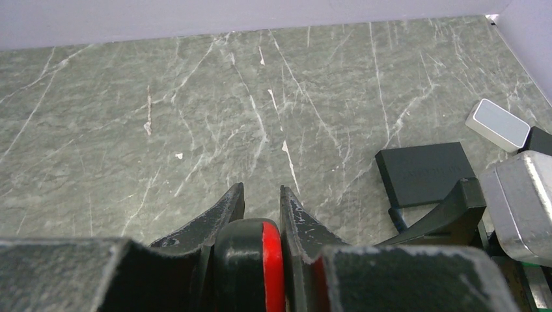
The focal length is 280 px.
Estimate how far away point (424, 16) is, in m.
0.677
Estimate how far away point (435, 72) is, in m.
0.608
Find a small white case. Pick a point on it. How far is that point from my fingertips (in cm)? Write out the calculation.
Where the fingertips would meet: at (263, 190), depth ~ 14.9 cm
Small white case: at (491, 120), depth ~ 54.2 cm
Ahead = object depth - fingertip depth = 54.2 - 14.9 = 39.3 cm
Right of the fingertips ~ 42.8 cm
Down from the fingertips ~ -9.0 cm
Total distance = sqrt(ahead**2 + right**2 + down**2) = sqrt(39.3**2 + 42.8**2 + (-9.0)**2) = 58.8 cm
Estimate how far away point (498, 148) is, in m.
0.542
